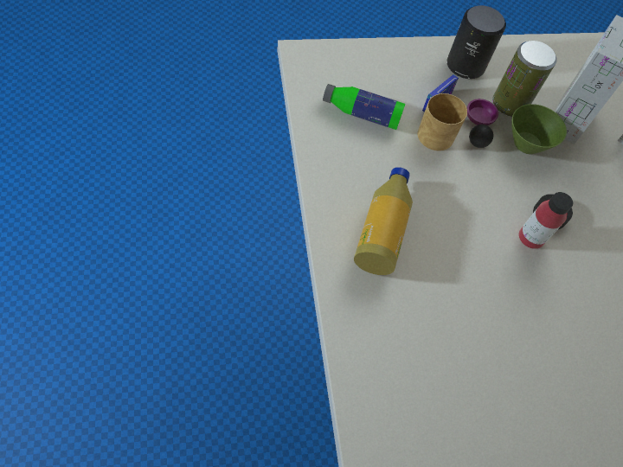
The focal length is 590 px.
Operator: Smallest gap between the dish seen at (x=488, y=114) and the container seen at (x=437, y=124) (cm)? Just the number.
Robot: 4
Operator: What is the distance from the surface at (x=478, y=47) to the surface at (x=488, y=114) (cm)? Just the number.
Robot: 12
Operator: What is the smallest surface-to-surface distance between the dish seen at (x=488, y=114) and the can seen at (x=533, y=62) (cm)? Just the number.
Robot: 1
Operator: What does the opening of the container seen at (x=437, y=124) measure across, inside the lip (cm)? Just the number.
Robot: 6
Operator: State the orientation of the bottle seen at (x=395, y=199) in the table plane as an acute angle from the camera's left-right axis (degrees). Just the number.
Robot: 73
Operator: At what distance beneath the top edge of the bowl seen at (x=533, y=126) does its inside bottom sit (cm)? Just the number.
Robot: 5
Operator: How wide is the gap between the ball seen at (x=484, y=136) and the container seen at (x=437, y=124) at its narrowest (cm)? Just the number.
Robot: 2
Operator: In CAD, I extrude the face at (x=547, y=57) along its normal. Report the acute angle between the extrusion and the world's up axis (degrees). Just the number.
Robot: 0
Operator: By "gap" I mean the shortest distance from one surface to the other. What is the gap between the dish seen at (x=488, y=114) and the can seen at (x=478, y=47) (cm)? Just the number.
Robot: 6
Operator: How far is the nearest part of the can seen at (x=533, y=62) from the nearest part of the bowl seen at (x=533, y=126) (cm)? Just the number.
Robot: 1
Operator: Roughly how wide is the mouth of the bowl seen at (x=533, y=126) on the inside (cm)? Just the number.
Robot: 9
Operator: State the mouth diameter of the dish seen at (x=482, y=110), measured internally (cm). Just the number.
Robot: 5
